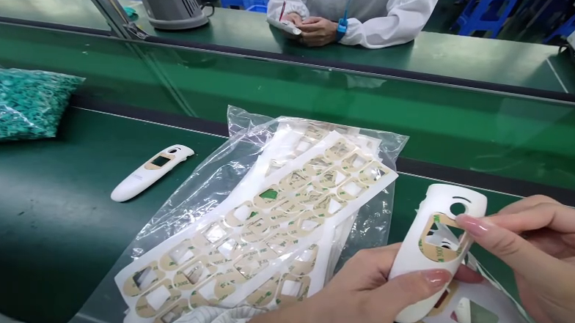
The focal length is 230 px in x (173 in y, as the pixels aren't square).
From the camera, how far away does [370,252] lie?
0.521 ft

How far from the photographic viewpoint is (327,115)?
109.3 centimetres

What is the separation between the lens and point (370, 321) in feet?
0.39

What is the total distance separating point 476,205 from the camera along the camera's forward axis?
5.63 inches

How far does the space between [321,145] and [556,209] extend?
24.1cm

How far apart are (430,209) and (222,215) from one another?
0.739 feet

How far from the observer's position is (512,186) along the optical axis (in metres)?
0.29

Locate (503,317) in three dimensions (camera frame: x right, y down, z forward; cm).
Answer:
(14.0, 13.5, 11.9)

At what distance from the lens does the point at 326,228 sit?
0.25 meters

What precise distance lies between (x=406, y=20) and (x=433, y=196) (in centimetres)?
70.9

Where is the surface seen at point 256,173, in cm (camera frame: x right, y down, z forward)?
(-3.8, 2.3, 31.0)

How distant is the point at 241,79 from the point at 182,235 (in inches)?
34.77

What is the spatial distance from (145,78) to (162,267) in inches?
34.17

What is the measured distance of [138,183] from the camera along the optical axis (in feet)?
1.14

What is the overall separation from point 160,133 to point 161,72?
1.869 ft

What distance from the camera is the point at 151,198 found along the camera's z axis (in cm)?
34.7

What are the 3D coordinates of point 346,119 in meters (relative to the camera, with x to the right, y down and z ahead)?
(0.294, -0.267, 1.123)

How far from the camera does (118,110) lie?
1.609ft
